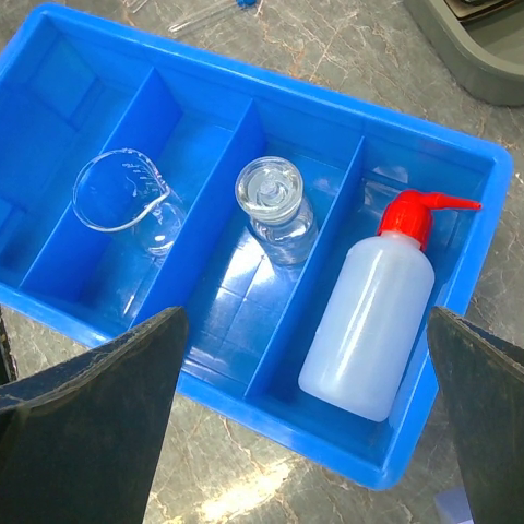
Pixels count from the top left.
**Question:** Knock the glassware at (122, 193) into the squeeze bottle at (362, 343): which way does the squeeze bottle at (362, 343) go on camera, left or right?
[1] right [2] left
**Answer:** 1

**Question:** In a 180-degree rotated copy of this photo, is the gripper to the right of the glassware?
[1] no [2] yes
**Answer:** 1

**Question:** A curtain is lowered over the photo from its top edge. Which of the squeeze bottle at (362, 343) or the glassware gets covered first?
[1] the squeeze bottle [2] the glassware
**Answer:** 2

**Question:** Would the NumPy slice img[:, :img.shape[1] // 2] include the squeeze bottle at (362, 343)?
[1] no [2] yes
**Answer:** 1

